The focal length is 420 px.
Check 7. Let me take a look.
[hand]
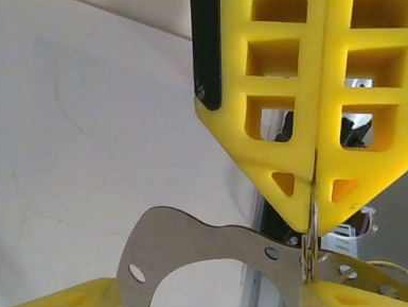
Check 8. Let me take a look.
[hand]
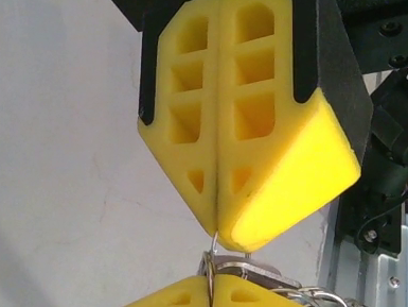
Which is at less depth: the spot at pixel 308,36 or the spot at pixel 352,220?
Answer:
The spot at pixel 308,36.
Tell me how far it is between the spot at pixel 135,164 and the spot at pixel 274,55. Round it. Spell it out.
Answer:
Thirty-nine centimetres.
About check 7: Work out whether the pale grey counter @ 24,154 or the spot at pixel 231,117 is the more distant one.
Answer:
The pale grey counter @ 24,154.
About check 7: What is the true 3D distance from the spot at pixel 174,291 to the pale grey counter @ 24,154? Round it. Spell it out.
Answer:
Twenty-three centimetres.
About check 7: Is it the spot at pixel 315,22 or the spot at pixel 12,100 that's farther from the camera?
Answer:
The spot at pixel 12,100.
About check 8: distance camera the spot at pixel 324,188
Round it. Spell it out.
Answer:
Ten centimetres.
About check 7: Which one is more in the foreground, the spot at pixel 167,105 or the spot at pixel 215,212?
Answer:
The spot at pixel 215,212.
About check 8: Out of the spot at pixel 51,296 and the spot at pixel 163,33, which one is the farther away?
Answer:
The spot at pixel 51,296.
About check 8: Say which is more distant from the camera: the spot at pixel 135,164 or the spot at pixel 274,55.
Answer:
The spot at pixel 135,164.
